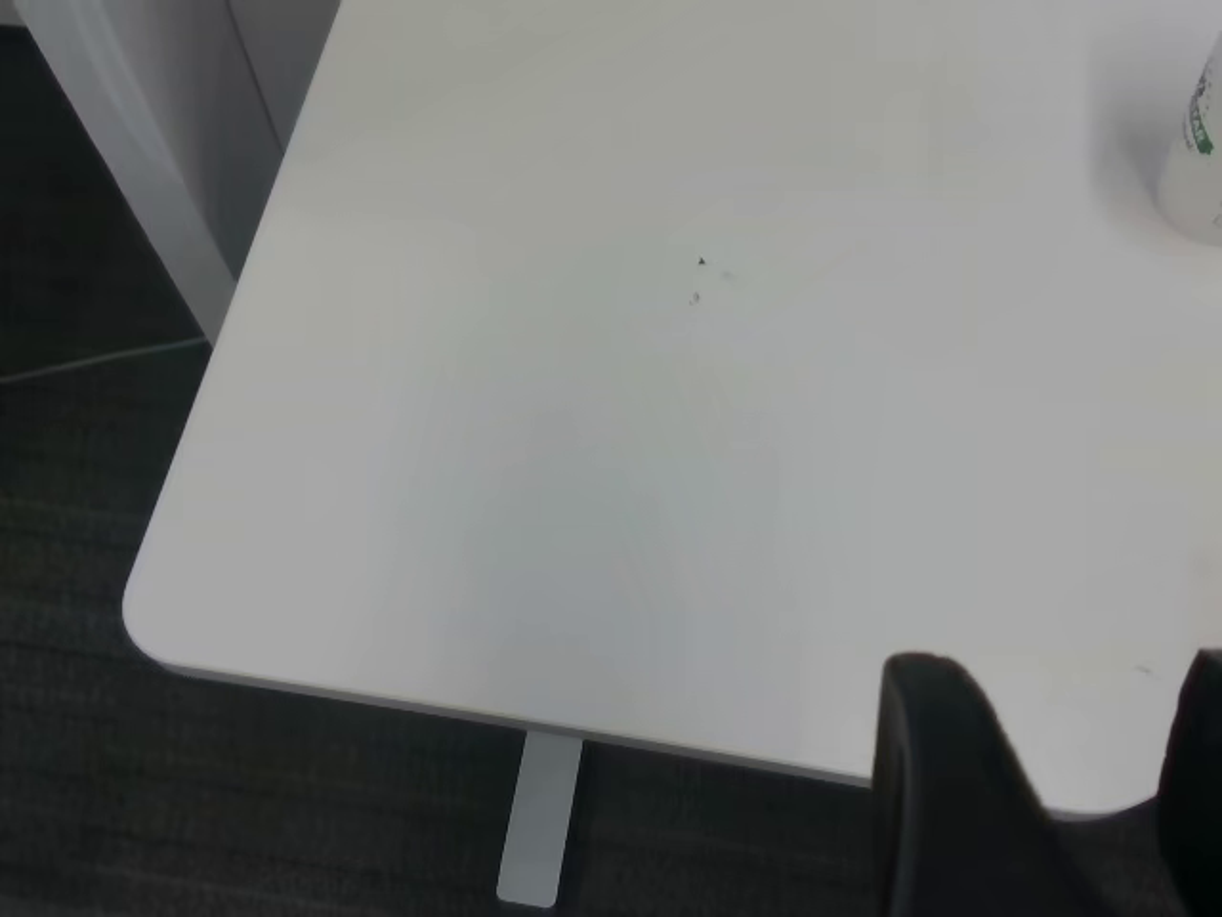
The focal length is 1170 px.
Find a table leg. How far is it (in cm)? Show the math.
Location: (531, 858)
Edges: (511, 815), (567, 824)
Apparent size = √((567 - 511)² + (824 - 815)²) = 57 px
Actual size ≈ 6.6 cm
Distance = focal length · actual size / apparent size = 1170 · 6.6 / 57 = 135.5 cm
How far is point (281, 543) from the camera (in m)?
0.512
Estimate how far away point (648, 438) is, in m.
0.532
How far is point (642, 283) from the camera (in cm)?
56.9
